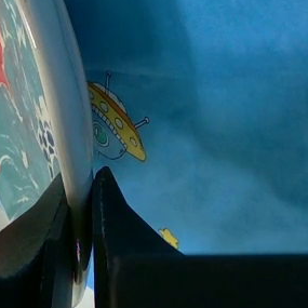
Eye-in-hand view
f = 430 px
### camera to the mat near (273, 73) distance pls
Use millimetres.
111 millimetres

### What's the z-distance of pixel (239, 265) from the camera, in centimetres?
3.5 centimetres

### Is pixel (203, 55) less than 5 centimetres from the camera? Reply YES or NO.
NO

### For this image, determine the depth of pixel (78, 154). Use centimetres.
11.9 centimetres

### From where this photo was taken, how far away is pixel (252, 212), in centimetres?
14.6 centimetres

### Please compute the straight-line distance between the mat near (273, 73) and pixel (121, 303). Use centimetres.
9.0 centimetres

